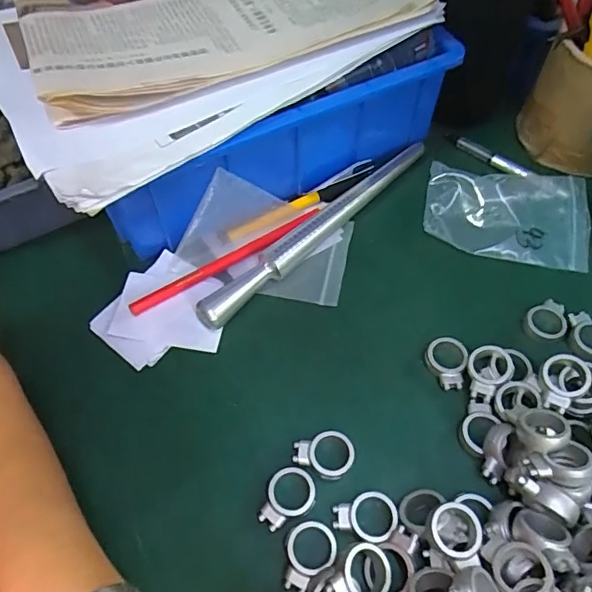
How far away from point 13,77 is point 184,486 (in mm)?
322

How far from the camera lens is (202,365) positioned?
0.335 meters

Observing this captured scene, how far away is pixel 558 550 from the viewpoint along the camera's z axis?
0.238 metres

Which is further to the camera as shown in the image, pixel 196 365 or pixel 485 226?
pixel 485 226

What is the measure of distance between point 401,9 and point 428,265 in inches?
7.14

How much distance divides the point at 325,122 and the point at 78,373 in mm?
240

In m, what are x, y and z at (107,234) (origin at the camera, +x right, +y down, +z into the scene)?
(-0.149, -0.049, 0.399)

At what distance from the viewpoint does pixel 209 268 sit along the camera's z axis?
365 millimetres

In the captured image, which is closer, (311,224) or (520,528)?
(520,528)

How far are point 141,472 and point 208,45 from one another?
0.287 m

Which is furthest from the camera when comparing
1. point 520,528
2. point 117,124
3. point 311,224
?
point 311,224

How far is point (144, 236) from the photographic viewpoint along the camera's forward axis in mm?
387

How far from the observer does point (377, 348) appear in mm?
337

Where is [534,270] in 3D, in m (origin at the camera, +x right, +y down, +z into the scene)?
(0.174, -0.018, 0.369)

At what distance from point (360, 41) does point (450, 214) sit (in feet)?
0.465

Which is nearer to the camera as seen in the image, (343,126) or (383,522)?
(383,522)

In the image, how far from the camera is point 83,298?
14.39 inches

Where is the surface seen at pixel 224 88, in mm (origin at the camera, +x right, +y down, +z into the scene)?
(-49, -141, 343)

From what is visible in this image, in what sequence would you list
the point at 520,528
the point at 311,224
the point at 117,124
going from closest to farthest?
the point at 520,528
the point at 117,124
the point at 311,224

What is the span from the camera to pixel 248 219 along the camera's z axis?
0.383m

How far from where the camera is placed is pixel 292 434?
11.87 inches

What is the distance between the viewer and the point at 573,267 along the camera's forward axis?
37.1 cm

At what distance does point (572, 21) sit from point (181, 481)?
40.8cm
